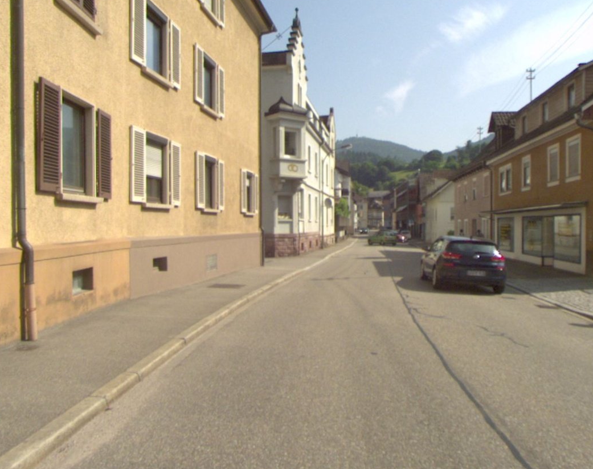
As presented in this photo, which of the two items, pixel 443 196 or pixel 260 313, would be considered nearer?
pixel 260 313

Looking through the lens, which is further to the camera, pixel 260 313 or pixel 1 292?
pixel 260 313

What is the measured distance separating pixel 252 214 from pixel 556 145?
38.7 feet

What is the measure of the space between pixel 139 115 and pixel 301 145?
18.1 meters

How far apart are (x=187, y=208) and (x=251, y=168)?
6.58 metres

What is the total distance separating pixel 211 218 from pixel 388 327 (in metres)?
7.93

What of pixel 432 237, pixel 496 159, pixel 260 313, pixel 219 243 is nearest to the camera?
pixel 260 313

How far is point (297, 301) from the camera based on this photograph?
1225 cm

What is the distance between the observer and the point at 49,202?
7257mm

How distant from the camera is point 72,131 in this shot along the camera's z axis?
28.3 feet

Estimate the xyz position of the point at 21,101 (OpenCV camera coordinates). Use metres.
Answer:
(-3.50, -1.69, 6.67)

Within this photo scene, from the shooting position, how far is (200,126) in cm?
1434

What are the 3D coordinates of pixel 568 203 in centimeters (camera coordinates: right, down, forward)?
(973, -109, 1839)

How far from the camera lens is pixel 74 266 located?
7.96m

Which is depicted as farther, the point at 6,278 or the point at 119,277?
the point at 119,277

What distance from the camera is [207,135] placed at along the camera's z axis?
14.9 m

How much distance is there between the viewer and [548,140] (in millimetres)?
20156

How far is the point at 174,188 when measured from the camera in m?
12.5

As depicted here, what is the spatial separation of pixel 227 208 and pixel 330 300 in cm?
582

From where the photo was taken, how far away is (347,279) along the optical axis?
17.2 metres

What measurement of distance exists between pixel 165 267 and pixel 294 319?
12.4 ft

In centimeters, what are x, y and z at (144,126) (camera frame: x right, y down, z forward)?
(-322, -230, 1109)

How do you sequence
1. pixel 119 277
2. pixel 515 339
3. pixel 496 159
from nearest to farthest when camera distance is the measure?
pixel 515 339
pixel 119 277
pixel 496 159
